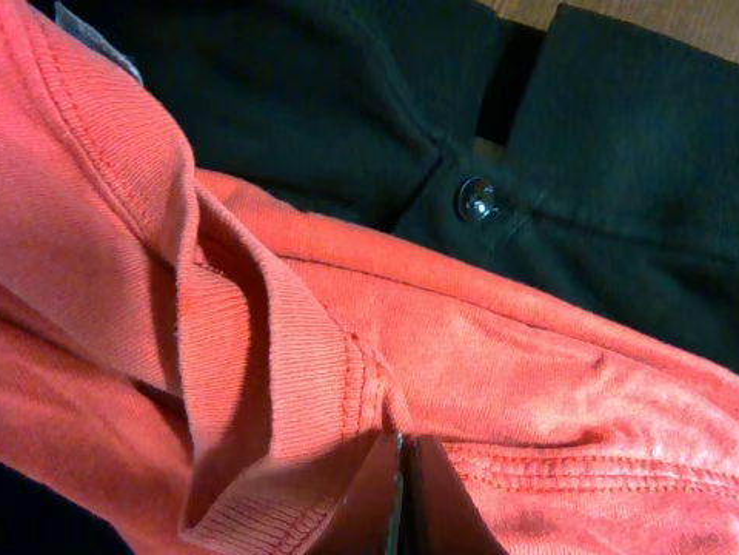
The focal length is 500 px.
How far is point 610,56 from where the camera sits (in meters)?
0.136

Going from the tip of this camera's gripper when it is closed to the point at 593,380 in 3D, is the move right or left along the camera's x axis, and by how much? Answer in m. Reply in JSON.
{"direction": "right", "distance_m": 0.046}

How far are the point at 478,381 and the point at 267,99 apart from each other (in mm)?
81

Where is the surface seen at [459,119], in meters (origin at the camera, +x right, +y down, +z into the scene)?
(0.024, -0.042, 0.131)

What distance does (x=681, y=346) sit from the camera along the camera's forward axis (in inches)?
5.15

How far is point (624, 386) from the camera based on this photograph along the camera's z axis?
0.114 metres

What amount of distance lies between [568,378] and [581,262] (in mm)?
36

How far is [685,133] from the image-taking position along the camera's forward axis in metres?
0.133

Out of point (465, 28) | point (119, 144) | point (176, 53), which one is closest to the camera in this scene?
point (119, 144)

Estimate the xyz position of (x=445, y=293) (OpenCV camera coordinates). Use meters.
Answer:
(0.018, 0.004, 0.117)

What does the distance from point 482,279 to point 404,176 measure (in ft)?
0.106

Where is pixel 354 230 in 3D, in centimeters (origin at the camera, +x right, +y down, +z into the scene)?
(-0.3, -1.1, 11.8)

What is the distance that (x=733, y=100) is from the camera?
0.135 meters

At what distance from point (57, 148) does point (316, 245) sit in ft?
0.173

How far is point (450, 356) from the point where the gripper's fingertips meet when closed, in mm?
27

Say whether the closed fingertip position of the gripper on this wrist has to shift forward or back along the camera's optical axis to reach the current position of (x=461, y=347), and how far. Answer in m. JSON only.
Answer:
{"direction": "forward", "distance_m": 0.018}

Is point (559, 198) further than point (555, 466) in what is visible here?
Yes

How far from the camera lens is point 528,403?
11.1 cm

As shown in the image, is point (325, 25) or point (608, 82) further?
point (608, 82)

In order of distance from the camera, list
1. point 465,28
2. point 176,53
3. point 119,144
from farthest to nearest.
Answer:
point 465,28 → point 176,53 → point 119,144

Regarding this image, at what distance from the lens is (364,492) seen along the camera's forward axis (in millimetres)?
69

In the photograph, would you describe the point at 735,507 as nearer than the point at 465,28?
Yes

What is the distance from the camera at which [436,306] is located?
11.5cm

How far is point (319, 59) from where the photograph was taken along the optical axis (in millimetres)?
111

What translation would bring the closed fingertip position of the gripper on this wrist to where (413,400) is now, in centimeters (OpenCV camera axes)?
(0.3, -0.8, 1.5)

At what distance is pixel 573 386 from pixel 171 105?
0.379ft
